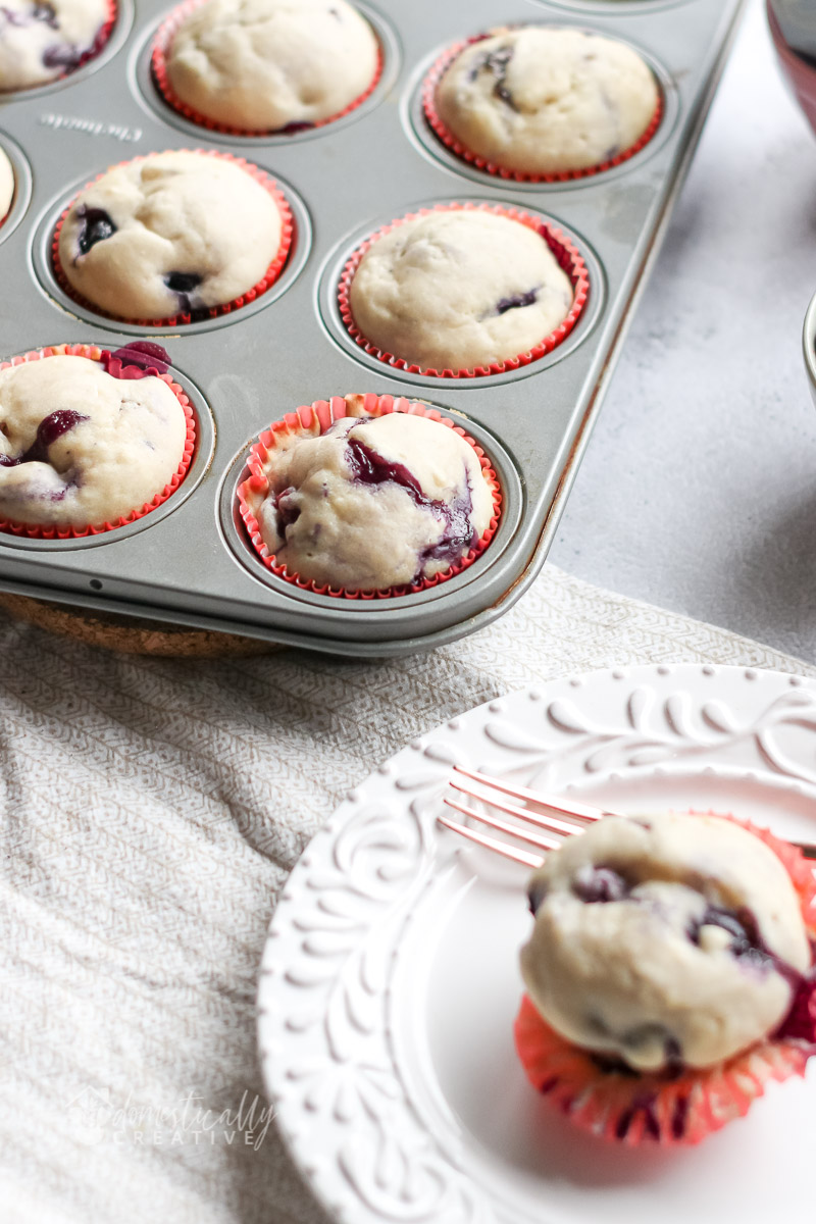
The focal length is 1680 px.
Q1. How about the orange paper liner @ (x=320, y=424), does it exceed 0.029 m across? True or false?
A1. True.

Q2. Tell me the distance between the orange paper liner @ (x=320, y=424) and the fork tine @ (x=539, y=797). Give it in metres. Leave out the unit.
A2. 0.126

